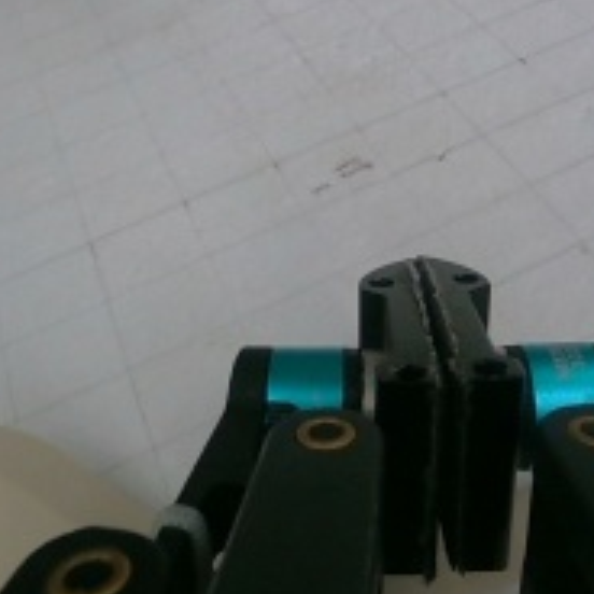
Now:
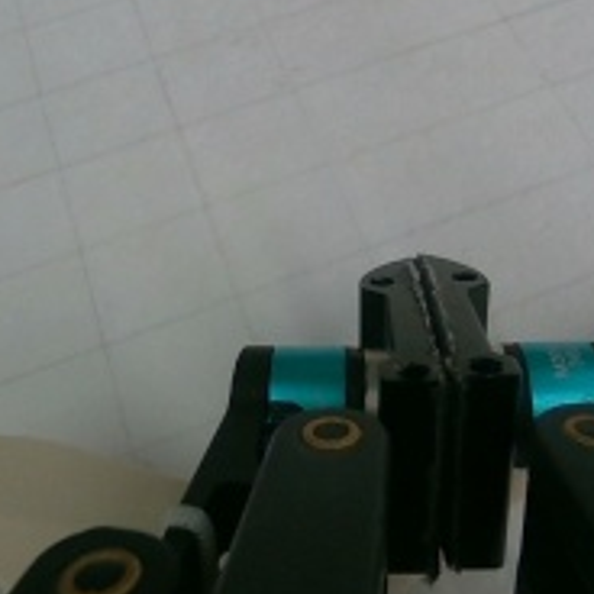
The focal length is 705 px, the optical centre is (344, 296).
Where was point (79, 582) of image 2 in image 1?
on the gripper
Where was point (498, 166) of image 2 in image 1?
hidden
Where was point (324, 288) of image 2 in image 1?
out of view
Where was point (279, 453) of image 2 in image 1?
on the gripper
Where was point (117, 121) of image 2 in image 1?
[102, 442]
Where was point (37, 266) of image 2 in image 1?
out of view
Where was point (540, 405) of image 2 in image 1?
on the gripper
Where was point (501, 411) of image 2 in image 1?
on the gripper
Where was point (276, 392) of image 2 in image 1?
on the gripper
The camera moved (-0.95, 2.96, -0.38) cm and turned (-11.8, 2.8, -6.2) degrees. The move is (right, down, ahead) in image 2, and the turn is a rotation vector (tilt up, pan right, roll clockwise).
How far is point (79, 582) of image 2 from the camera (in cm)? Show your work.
Match in image 1: it moves with the camera, so can't triangulate
Depth by eye ≈ 5.4 cm
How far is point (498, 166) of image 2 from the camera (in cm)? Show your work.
Match in image 1: hidden, so can't triangulate
Depth by eye ≈ 13.0 cm
